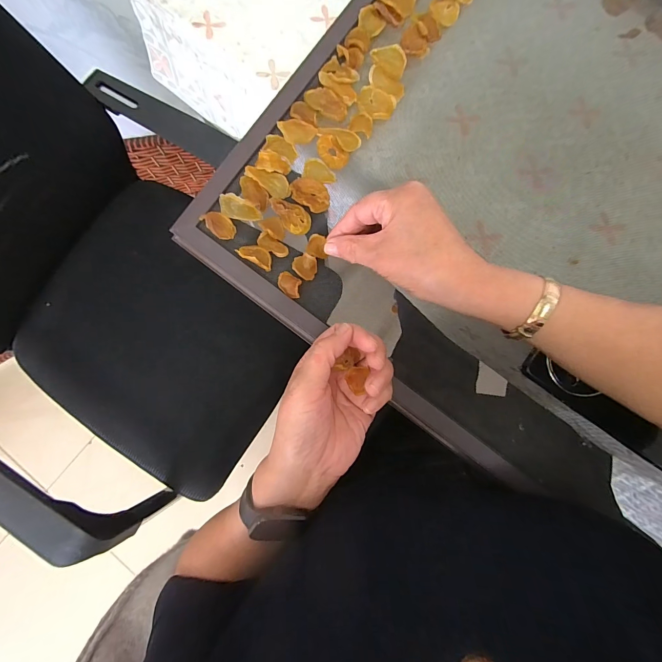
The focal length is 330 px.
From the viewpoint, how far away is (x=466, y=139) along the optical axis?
12.75 inches

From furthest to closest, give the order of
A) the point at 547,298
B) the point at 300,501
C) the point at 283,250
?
the point at 283,250
the point at 300,501
the point at 547,298

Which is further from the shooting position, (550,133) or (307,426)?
(550,133)

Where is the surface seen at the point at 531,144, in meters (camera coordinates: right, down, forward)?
(0.198, -0.183, 0.327)

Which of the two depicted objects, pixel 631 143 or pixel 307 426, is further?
pixel 631 143

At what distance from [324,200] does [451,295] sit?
15.0 cm

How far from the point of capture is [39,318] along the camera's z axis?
1.965ft

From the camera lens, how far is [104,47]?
1.864 ft

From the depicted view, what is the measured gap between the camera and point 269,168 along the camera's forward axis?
29.3 centimetres

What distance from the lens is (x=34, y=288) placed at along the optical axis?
0.607 meters

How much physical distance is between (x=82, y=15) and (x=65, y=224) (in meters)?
0.332

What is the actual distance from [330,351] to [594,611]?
11.95 inches

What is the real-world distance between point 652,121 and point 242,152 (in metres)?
0.404

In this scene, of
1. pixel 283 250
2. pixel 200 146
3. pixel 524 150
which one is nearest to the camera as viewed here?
pixel 283 250

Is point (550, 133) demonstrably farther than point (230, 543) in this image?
Yes

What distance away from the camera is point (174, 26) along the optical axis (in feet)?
1.123

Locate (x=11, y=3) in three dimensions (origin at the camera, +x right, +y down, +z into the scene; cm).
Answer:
(-48.4, -49.5, 49.1)

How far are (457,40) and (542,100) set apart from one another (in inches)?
4.14

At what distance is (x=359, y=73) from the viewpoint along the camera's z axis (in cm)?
30.8

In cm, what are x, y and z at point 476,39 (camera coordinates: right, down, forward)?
(14.8, -29.6, 33.7)

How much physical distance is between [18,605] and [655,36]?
2.121 metres

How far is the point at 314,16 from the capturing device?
33.5 centimetres

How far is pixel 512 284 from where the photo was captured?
21.8cm
